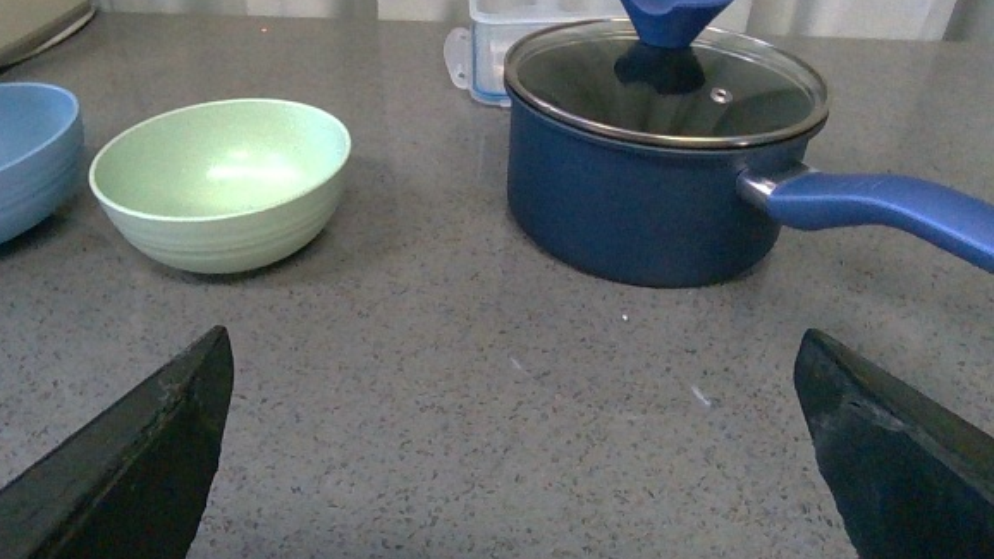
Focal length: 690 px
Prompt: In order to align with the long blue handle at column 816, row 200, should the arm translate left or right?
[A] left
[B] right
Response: B

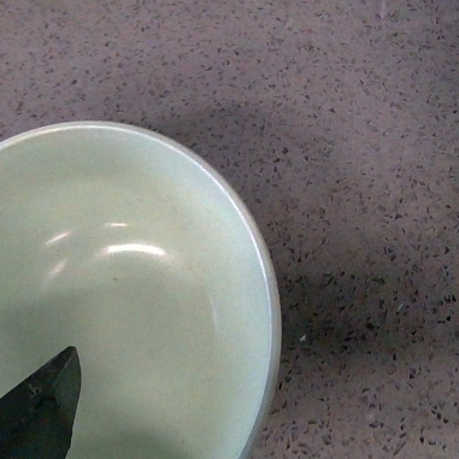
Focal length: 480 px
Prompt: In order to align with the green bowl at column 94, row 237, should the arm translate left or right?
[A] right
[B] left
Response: B

